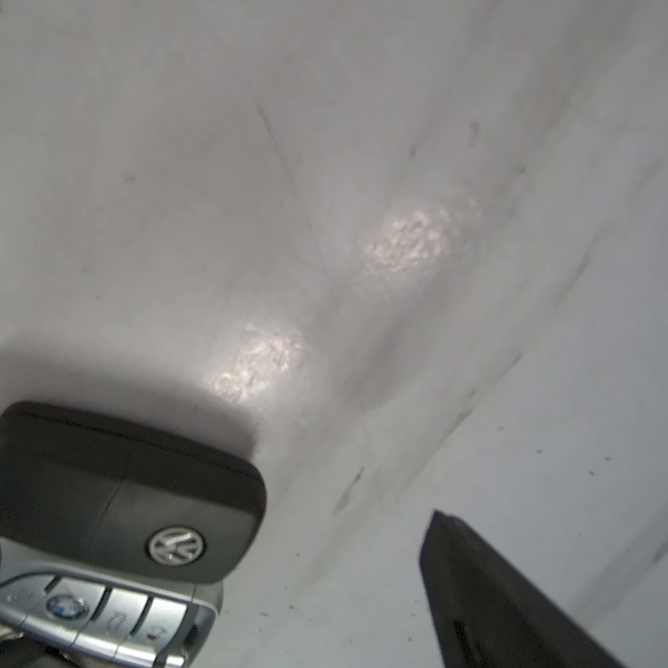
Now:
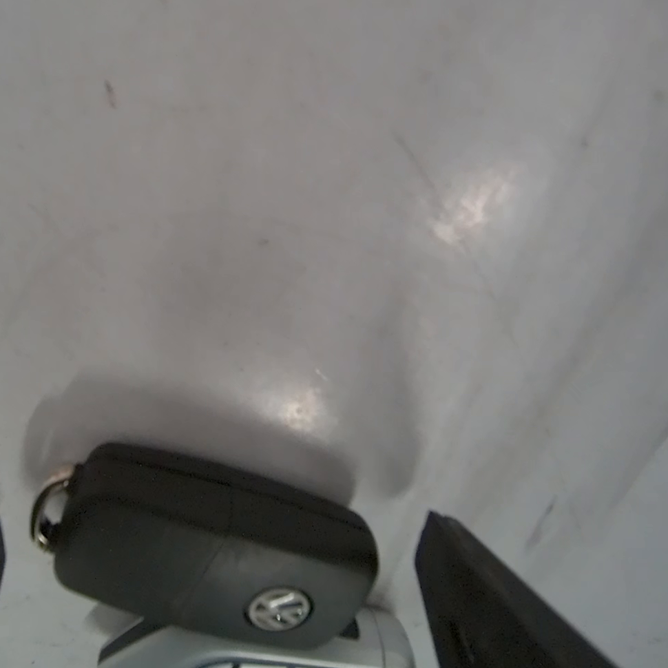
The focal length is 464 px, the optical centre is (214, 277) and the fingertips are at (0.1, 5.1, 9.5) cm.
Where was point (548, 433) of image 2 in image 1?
[362, 408]
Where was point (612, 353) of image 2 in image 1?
[420, 346]
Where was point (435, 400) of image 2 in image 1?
[272, 362]
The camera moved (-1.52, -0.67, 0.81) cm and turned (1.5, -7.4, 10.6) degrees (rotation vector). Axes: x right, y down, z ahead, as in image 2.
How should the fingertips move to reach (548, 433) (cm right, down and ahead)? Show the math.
Same point in image 1: (362, 408)
Lens distortion: small
With the camera's turn undone = (362, 408) rotated by (-1.5, 7.4, -10.6) degrees = (457, 392)
Disparity in x = 457 - 548 = -91 px
Pixels from centre = 457 - 214 = 243 px
Depth = (focal length × move right - pixels from centre × move ahead) / disparity = (464 × (-1.52) - 243 × 0.81) / (-91) = (-705.28 - 196.83) / (-91) = -902.11 / (-91) = 9.9 cm
Right of the camera ≈ 7.2 cm
Down from the camera ≈ 3.1 cm
Offset = (right, down, depth) - fingertips = (7.2, 3.1, 9.9) - (0.1, 5.1, 9.5) = (7.1, -2.0, 0.4) cm
Between the fingers? no
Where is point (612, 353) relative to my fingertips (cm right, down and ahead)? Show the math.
Same point in image 1: (420, 346)
Lens distortion: small
With the camera's turn undone = (420, 346) rotated by (-1.5, 7.4, -10.6) degrees = (508, 316)
Disparity in x = 508 - 612 = -104 px
Pixels from centre = 508 - 214 = 294 px
Depth = (focal length × move right - pixels from centre × move ahead) / disparity = (464 × (-1.52) - 294 × 0.81) / (-104) = (-705.28 - 238.14) / (-104) = -943.42 / (-104) = 9.1 cm
Right of the camera = (x - centre x) × depth / focal length = (612 - 214) × 9.1 / 464 = 7.8 cm
Down from the camera = (y - centre y) × depth / focal length = (353 - 277) × 9.1 / 464 = 1.5 cm
Offset = (right, down, depth) - fingertips = (7.8, 1.5, 9.1) - (0.1, 5.1, 9.5) = (7.7, -3.6, -0.4) cm
Between the fingers? no
